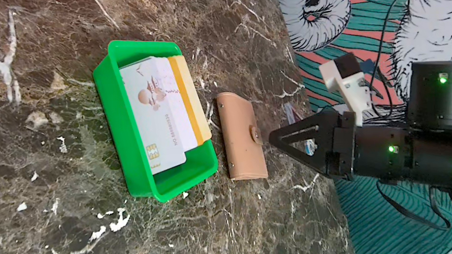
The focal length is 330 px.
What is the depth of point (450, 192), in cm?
33.6
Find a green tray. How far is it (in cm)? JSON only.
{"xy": [172, 181], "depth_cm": 29.8}
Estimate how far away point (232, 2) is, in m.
0.58
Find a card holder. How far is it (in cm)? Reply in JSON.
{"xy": [243, 139], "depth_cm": 42.6}
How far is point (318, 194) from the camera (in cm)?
60.6
